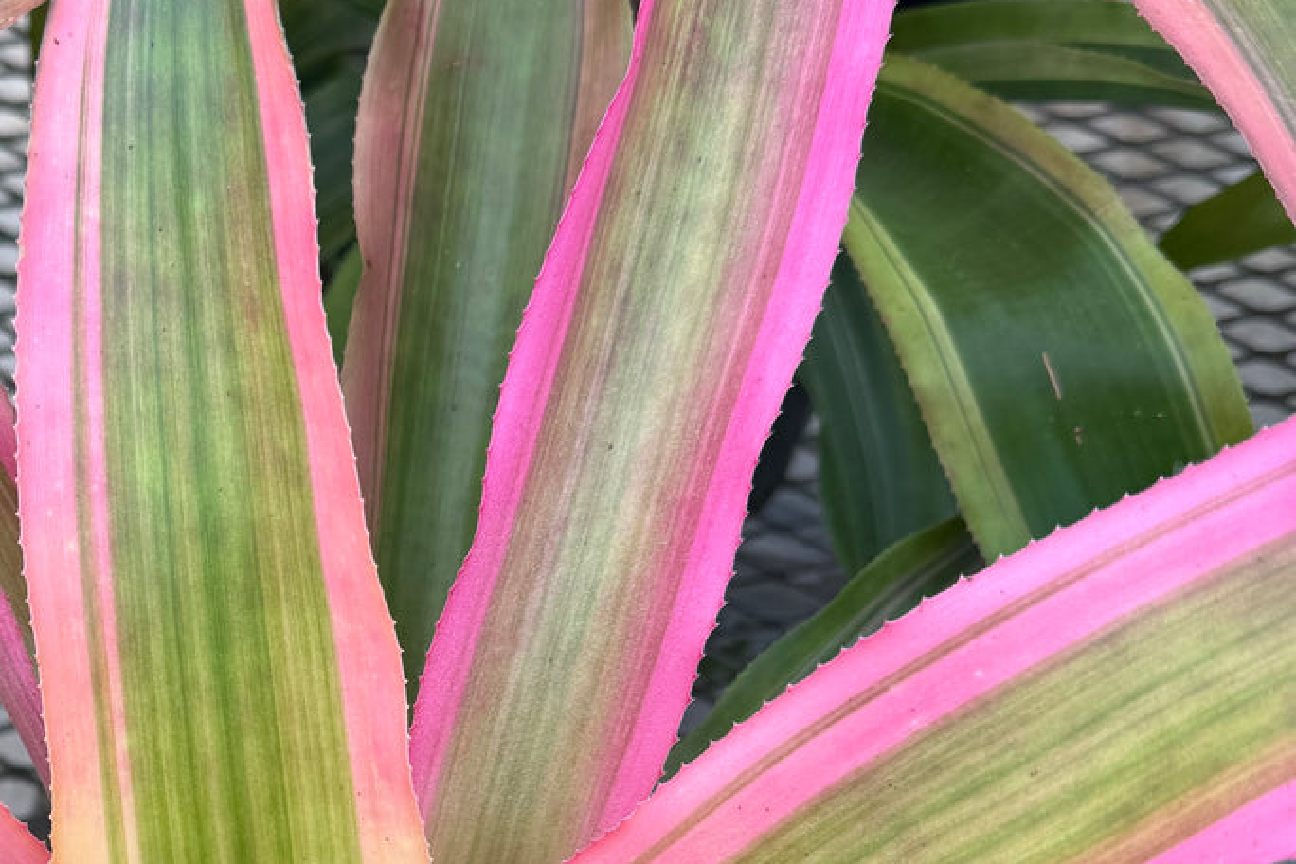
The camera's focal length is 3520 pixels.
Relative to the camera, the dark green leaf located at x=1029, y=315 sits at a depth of 981 mm.
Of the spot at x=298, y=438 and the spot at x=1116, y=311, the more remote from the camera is the spot at x=1116, y=311.
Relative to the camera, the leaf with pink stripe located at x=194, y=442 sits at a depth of 742 mm.
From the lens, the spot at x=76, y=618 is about 740 mm away.
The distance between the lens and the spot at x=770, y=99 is 782 mm.
